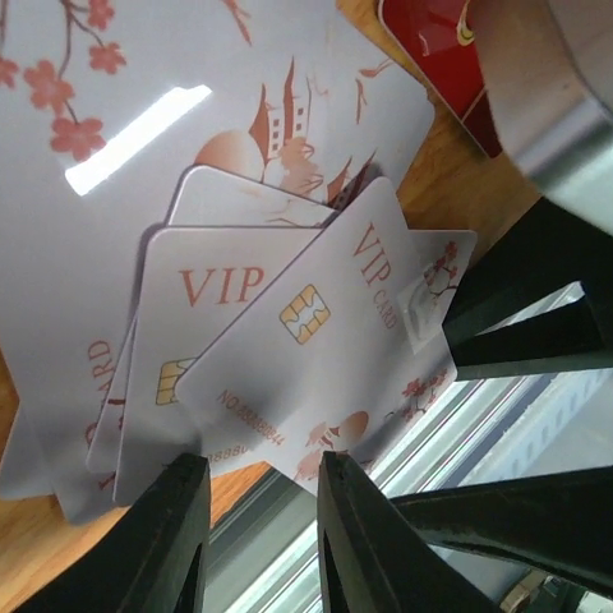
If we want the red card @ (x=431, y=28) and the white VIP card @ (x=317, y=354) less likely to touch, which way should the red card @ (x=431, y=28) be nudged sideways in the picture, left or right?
right
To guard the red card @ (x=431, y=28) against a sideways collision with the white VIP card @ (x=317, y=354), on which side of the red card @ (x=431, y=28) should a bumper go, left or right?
left
